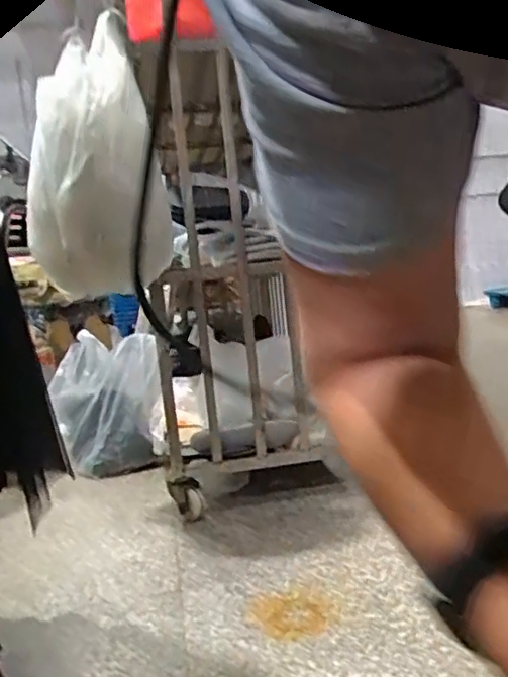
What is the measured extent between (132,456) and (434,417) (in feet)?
5.166

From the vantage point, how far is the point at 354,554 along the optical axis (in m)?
1.142

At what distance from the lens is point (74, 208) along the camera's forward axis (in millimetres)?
1077

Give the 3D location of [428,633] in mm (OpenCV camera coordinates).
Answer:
(250, 423, 876)

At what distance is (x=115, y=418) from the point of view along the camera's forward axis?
181.6 centimetres

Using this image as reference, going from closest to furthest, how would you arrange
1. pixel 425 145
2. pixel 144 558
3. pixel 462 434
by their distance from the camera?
pixel 425 145, pixel 462 434, pixel 144 558

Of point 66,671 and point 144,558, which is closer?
point 66,671

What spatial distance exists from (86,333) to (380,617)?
1.185 meters

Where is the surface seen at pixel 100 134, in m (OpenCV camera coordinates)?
(-0.266, -0.353, 1.086)

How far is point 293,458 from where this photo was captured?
4.706 feet

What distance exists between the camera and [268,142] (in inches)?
9.93

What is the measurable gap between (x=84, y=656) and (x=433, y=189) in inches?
35.63

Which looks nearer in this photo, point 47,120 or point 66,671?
point 66,671

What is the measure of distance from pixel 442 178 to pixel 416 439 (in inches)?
4.36

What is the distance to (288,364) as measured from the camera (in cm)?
144.2

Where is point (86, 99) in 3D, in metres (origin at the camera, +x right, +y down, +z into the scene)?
(-0.289, -0.412, 1.080)

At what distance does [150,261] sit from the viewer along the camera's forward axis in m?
1.174

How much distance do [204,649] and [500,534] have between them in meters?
0.775

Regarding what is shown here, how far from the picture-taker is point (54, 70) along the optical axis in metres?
1.118

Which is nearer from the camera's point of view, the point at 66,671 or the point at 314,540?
the point at 66,671

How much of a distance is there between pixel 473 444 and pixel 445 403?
23 mm

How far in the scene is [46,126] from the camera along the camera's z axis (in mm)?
1103

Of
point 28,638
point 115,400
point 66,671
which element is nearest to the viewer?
point 66,671
